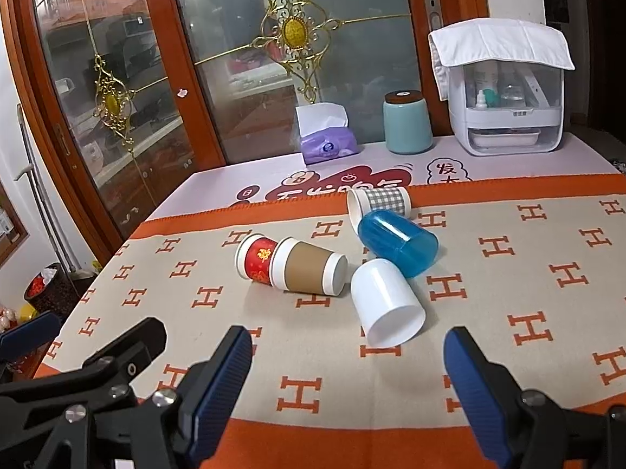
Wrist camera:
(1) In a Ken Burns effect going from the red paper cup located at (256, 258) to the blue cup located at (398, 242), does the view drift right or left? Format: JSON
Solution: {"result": "right"}
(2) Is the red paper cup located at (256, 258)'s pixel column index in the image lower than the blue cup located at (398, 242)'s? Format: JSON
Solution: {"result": "yes"}
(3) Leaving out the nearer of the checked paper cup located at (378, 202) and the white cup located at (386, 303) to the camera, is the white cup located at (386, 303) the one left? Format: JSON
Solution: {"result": "no"}
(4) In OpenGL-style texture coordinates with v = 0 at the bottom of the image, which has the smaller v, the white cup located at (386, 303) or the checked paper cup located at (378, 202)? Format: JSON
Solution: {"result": "the white cup"}
